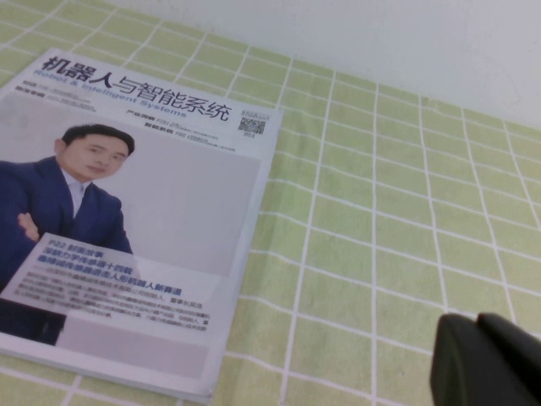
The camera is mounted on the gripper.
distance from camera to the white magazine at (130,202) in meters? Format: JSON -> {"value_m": 0.332}
